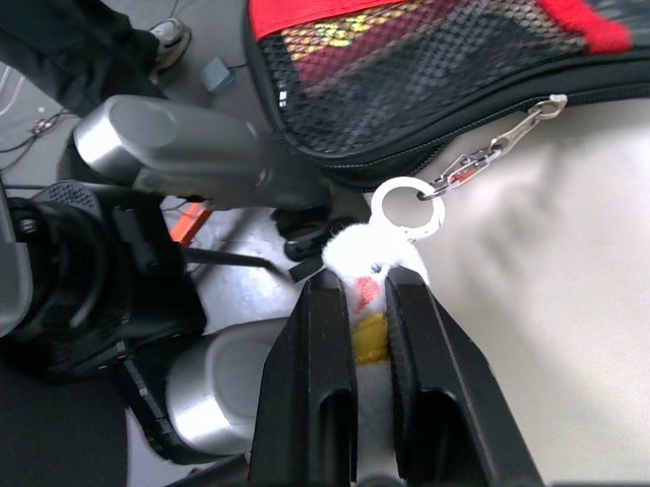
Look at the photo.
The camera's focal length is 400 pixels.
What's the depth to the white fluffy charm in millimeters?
95 millimetres.
